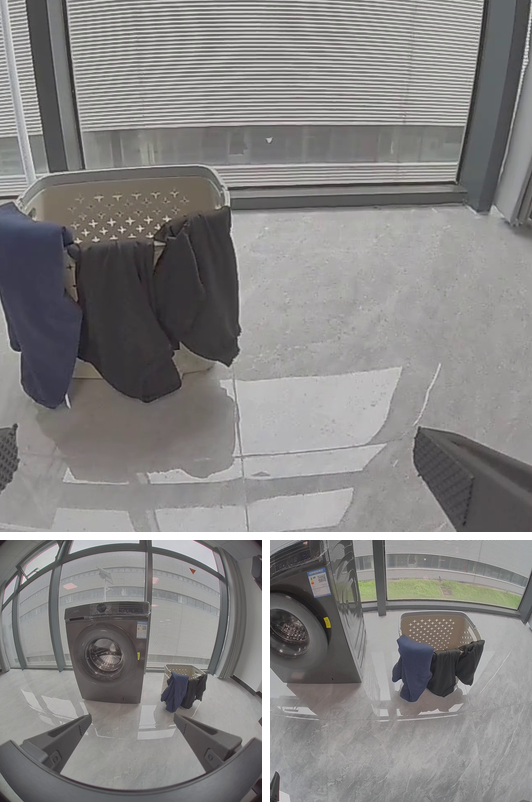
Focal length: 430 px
(1) How much is the distance from pixel (x=38, y=385) to pixel (x=427, y=378), in inches? No need to be exact.
Solution: 29
(2) Please give distance of pixel (x=225, y=105) from the basket at (x=126, y=205). In inches, please. No need to be exact.
Solution: 26
(3) Which is nearer to us in this shot, the basket at (x=126, y=205) or pixel (x=225, y=105)?
Solution: basket at (x=126, y=205)
(4) Say the depth of pixel (x=468, y=400). In inches, please. No need to be exact.
Solution: 32
(5) please estimate depth for pixel (x=38, y=385)
In inches, please. No need to be exact.
Solution: 26
(6) Depth to pixel (x=259, y=277), please. In inches, please. No need to be exact.
Solution: 45
(7) From where this photo was taken, how far away is pixel (x=27, y=512), in inches? No need to be exact.
Solution: 22
(8) Pixel (x=427, y=378) is how far from the camera, in inches? No need to be exact.
Solution: 34
